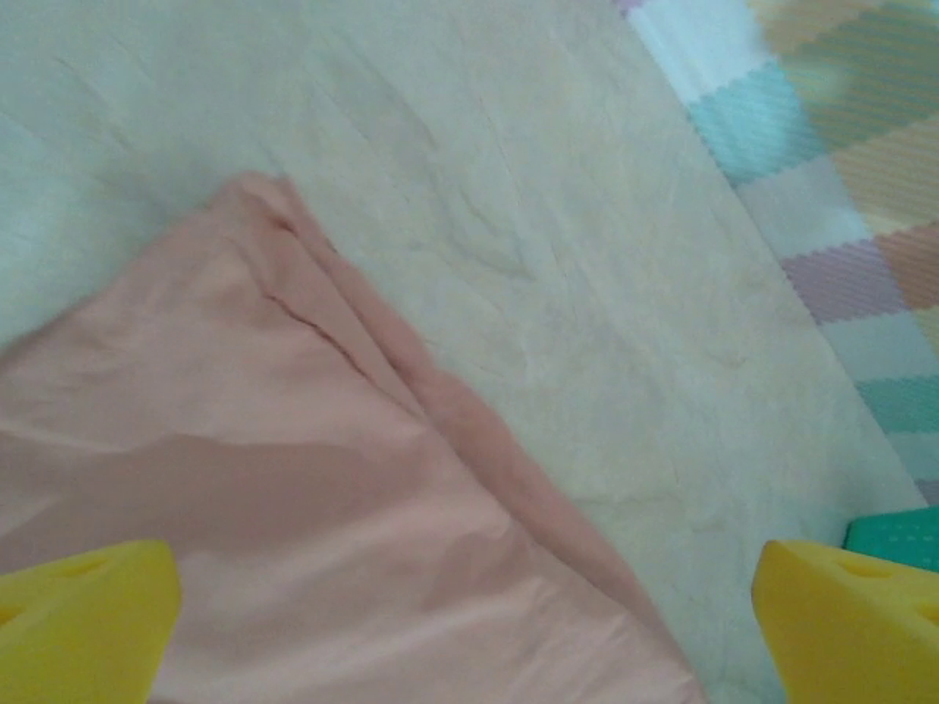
tool tip to the pink cloth at (x=239, y=409), distance please
Options: 8.2 cm | 16.3 cm | 4.2 cm
-> 16.3 cm
